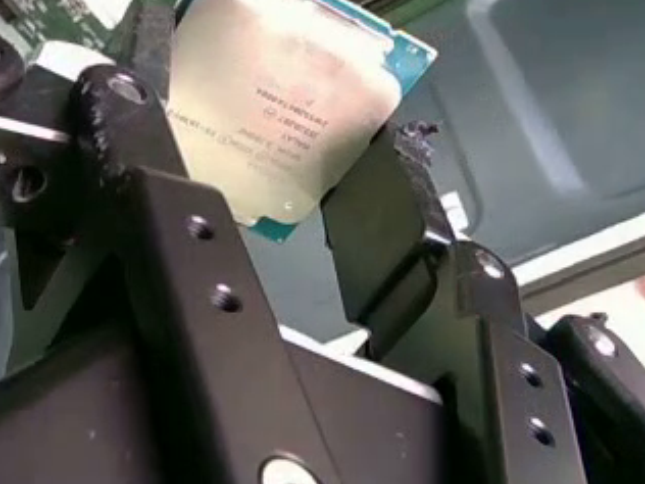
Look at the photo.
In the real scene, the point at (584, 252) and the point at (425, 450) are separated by 13.1 centimeters, point to point.
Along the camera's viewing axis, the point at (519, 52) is 28.4 centimeters out.
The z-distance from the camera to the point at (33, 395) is 6.6 centimeters.
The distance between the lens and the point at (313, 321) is 24.4 centimeters.
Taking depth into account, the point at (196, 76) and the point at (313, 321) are 11.9 centimeters apart.
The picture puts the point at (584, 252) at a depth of 20.7 centimeters.
